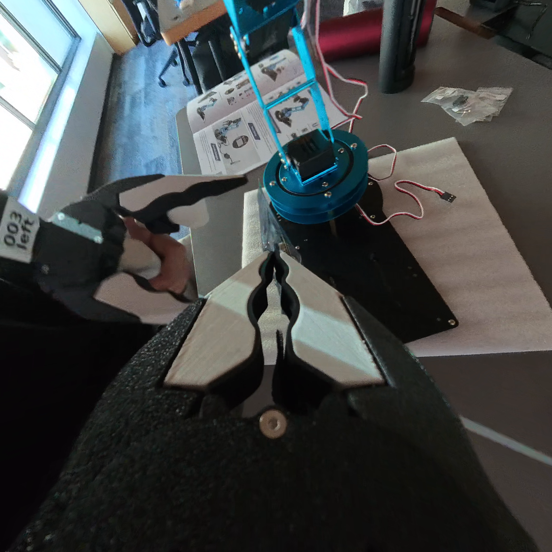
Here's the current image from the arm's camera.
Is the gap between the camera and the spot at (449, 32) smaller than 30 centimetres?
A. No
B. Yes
A

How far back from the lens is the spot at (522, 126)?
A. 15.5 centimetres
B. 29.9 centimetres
B

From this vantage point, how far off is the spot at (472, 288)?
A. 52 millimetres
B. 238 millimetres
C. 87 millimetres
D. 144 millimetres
B

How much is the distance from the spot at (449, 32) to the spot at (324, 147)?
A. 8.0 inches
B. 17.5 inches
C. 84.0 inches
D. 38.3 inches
B

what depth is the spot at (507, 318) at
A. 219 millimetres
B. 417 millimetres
A

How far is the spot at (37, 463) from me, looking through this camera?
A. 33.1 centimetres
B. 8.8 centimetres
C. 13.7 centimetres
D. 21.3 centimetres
D

